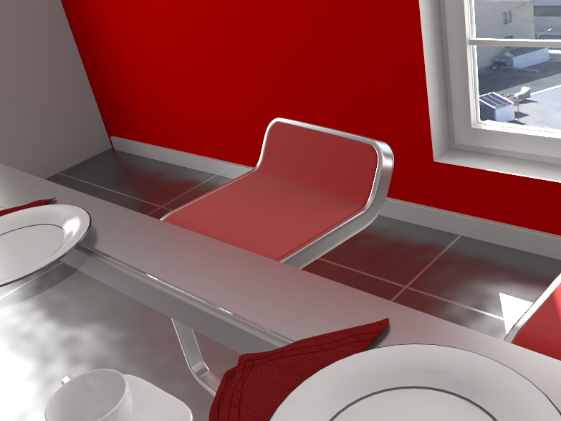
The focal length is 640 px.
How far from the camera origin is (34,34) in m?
3.76

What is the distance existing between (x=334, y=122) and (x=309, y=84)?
0.62ft

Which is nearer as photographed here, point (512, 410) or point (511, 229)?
point (512, 410)

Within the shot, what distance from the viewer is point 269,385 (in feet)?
1.73

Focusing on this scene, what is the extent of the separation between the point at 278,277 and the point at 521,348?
0.85 ft

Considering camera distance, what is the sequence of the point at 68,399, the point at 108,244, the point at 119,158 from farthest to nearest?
the point at 119,158 > the point at 108,244 > the point at 68,399

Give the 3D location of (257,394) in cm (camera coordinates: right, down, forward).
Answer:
(-2, 15, 52)

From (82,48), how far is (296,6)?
1866 millimetres

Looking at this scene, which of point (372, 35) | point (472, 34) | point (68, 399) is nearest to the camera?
point (68, 399)

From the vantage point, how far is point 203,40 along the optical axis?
3.07 metres

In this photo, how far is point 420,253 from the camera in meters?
2.44

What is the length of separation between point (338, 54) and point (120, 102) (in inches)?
72.3

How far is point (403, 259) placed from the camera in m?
2.43

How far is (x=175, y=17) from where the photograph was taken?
10.3ft

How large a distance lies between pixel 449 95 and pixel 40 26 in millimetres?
2551

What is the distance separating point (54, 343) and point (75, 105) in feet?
11.9

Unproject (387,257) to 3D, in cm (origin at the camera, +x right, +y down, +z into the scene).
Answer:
(42, 18, 246)

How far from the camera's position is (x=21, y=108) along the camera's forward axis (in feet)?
12.4

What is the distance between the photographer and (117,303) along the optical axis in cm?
69

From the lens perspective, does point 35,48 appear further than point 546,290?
Yes

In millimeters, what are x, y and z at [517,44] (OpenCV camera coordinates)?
(798, -557, 2119)

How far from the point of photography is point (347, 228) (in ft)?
4.19
